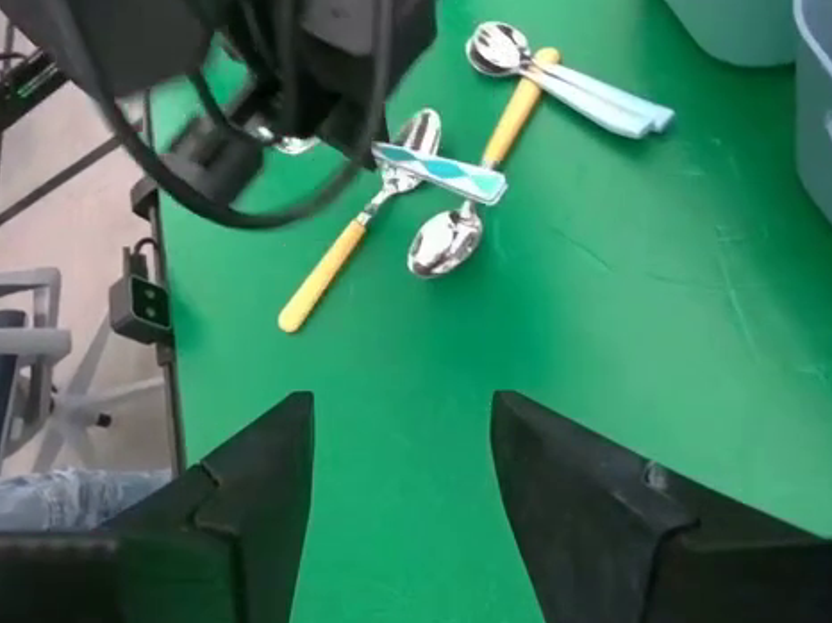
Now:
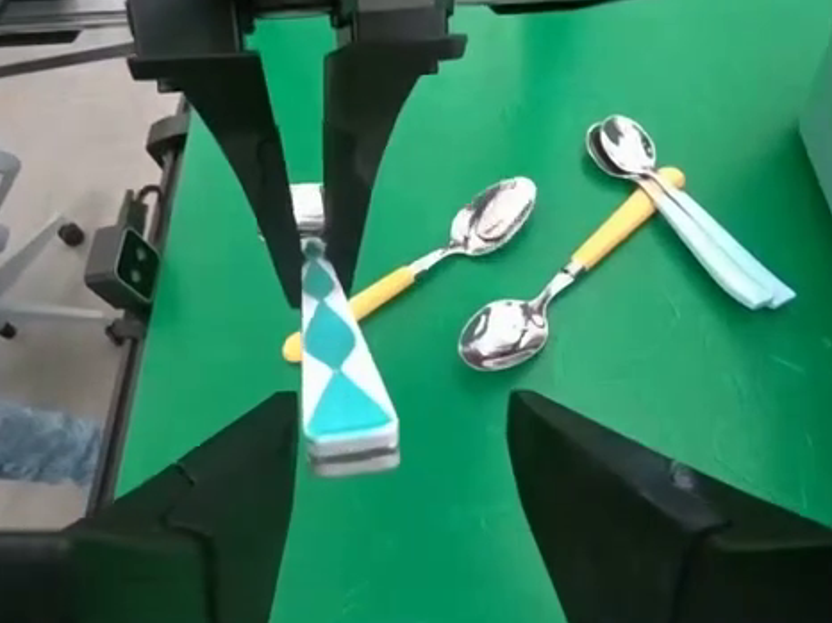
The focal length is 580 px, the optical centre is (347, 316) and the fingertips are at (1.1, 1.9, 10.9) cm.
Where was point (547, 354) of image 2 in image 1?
[487, 244]
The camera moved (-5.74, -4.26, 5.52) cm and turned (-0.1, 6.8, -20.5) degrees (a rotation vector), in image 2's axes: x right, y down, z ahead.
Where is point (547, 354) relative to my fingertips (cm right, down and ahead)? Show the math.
Match in image 1: (487, 244)
Lens distortion: small
With the camera's turn undone = (487, 244) rotated by (0.1, -6.8, 20.5) degrees = (433, 285)
Shift in x = 433 − 547 = -114 px
Pixels from centre = 433 − 347 = 86 px
Depth = (focal length × move right − pixels from centre × move ahead) / shift = (580 × (-5.74) − 86 × 5.52) / (-114) = (-3329.2 − 474.72) / (-114) = -3803.92 / (-114) = 33.4 cm
Right of the camera = (x − centre x) × depth / focal length = (547 − 347) × 33.4 / 580 = 11.5 cm
Down from the camera = (y − centre y) × depth / focal length = (354 − 316) × 33.4 / 580 = 2.2 cm
Offset = (right, down, depth) − fingertips = (11.5, 2.2, 33.4) − (1.1, 1.9, 10.9) = (10.4, 0.3, 22.5) cm
Would closing now pinch that exact spot? no
